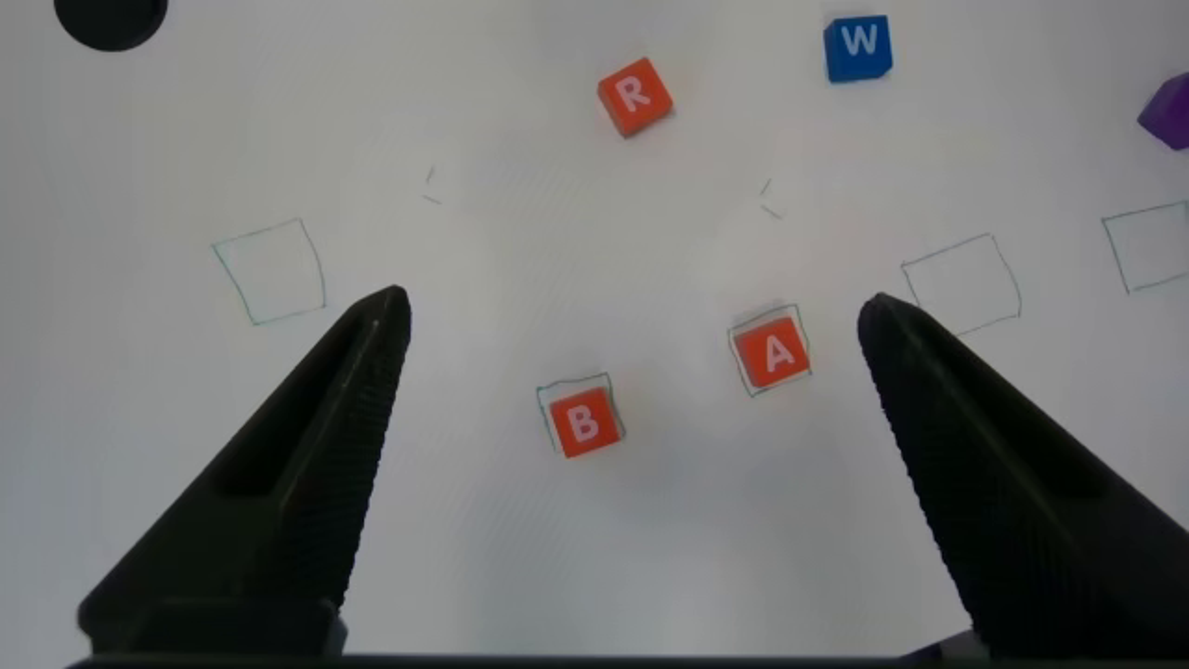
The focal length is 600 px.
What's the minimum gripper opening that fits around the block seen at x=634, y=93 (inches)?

1.3 inches

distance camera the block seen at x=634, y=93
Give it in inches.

12.4 inches

